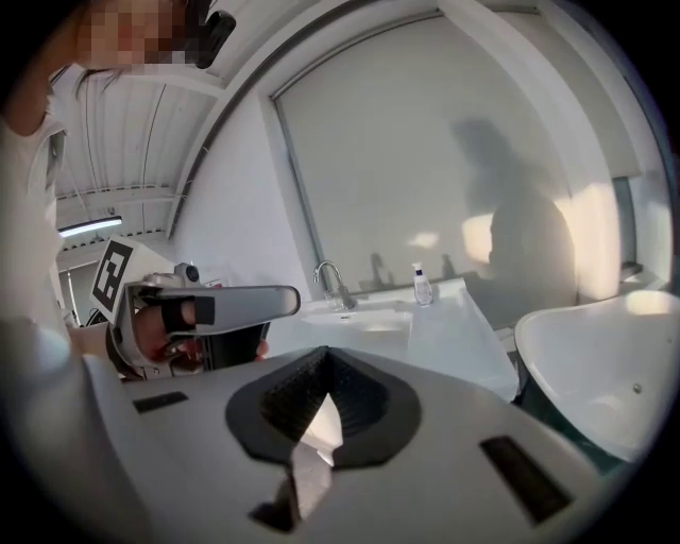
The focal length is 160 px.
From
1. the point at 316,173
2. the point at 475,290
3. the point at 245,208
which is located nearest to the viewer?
the point at 475,290

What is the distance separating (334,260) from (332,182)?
0.452 m

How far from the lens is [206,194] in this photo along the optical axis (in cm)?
132.7

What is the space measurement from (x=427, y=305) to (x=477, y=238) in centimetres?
40.3

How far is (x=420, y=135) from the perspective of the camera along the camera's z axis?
0.574 m

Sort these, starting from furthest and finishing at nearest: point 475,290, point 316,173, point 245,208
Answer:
point 245,208, point 316,173, point 475,290

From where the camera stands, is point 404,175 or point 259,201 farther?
point 259,201

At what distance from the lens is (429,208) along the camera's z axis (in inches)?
25.34

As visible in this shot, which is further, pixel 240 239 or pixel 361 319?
pixel 240 239

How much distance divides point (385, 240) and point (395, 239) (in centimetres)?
5.3

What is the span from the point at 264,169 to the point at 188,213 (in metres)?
1.799

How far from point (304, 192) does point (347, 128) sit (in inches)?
18.09

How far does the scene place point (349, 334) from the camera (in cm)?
63.0

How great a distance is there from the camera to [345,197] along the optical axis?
2.696 feet

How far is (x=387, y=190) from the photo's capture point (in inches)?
28.17

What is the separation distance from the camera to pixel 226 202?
1.140m

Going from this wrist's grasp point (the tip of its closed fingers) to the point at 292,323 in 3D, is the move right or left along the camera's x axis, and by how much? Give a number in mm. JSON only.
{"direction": "left", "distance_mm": 209}

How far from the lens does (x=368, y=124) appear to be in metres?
0.669

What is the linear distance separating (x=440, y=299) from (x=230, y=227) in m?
1.488

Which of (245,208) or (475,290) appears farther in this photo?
(245,208)

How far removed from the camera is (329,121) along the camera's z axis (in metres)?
0.754

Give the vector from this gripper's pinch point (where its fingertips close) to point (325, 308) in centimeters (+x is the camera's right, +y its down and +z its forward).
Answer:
(-3.7, 14.2, 68.7)

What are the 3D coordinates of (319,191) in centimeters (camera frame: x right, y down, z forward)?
(-8.9, -46.1, 88.8)

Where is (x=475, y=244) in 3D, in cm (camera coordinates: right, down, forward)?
(62.8, -11.2, 57.6)

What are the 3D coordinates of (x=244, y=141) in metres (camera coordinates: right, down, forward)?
(-0.660, -0.948, 0.906)

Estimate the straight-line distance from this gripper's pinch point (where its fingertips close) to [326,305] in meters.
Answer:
0.716

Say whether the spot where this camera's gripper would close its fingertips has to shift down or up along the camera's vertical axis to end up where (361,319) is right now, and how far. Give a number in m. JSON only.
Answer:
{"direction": "down", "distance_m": 0.152}
